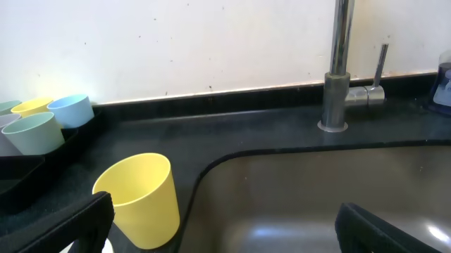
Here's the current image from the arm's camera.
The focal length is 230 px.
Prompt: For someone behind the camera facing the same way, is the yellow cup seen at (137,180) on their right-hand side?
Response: no

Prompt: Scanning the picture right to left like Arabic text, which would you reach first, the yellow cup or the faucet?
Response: the faucet

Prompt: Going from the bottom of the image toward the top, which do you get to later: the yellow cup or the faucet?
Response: the faucet

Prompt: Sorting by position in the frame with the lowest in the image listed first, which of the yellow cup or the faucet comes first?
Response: the yellow cup

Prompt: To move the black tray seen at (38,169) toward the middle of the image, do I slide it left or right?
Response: right

